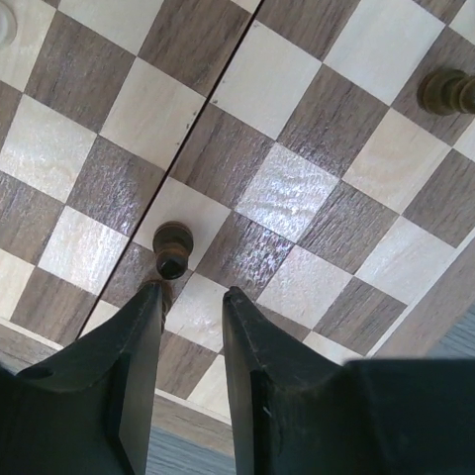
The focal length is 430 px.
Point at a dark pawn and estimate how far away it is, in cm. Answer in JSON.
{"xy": [172, 248], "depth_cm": 15.6}
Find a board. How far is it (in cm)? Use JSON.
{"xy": [299, 189], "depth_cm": 16.5}
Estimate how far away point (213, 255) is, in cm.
17.5
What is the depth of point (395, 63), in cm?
14.8
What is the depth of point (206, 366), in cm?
19.6
